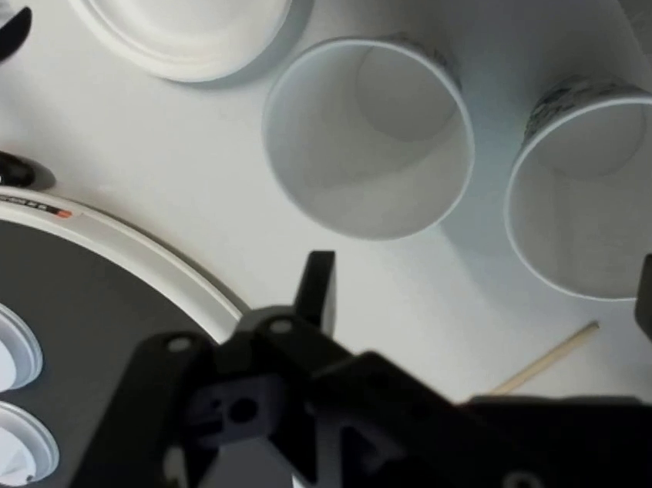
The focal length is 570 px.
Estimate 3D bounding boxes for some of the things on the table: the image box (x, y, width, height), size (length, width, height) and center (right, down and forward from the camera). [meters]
white paper cup: [263, 35, 211, 205], [0.085, 0.084, 0.112], [0.030, -0.065, 0.279] m

